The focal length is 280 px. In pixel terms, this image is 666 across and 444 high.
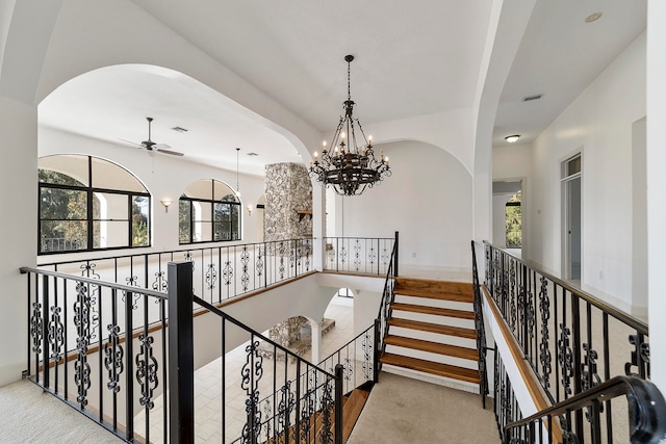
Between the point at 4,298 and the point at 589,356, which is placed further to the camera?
the point at 4,298

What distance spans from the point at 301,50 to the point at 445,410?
5.23 metres

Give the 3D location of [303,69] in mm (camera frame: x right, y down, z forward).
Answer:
(-396, -2041, 3695)

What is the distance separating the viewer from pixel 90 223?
22.2ft

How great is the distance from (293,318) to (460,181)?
5.78 metres

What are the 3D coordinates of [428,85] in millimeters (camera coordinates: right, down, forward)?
(1425, -2040, 4145)

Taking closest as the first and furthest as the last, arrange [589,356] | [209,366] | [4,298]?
[589,356] < [4,298] < [209,366]

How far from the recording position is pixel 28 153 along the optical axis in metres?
2.08

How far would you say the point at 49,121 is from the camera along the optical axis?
540cm

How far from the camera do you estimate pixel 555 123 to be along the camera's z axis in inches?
219

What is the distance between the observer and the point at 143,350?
143cm

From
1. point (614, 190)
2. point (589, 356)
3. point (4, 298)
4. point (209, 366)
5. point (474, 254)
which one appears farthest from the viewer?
point (209, 366)

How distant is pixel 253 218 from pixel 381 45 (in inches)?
370

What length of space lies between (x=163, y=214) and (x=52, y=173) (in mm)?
2529

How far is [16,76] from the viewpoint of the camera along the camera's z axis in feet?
6.39

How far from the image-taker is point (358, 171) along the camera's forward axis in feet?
10.8

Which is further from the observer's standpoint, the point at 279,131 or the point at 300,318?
the point at 300,318

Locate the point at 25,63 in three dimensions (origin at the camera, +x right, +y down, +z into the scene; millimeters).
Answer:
(-2162, -1112, 1947)

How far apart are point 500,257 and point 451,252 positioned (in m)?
3.30

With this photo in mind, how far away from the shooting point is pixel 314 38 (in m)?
3.06

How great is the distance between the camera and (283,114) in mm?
4832

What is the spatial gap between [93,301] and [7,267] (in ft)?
4.03
